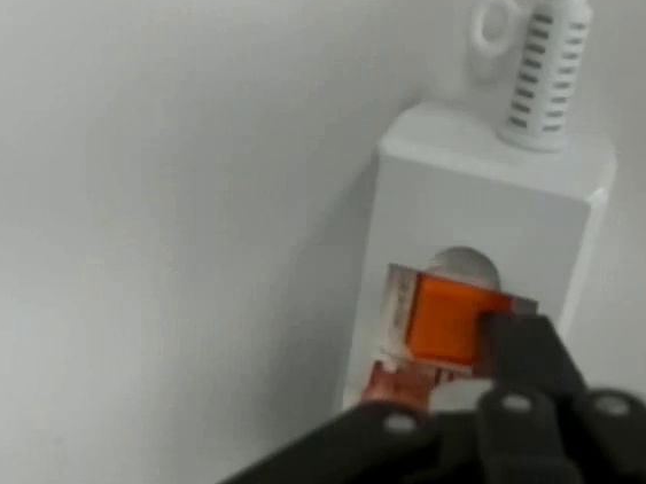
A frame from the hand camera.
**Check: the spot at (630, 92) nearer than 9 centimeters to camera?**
no

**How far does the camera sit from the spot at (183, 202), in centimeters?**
I'd estimate 24.6 centimeters.

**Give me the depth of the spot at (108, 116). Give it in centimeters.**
The camera is 24.4 centimeters from the spot at (108, 116).

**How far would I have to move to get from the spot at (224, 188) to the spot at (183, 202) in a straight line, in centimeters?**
~1.5 centimeters

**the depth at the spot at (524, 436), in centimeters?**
About 11.6 centimeters.

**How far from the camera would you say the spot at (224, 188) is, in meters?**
Its depth is about 0.240 meters.

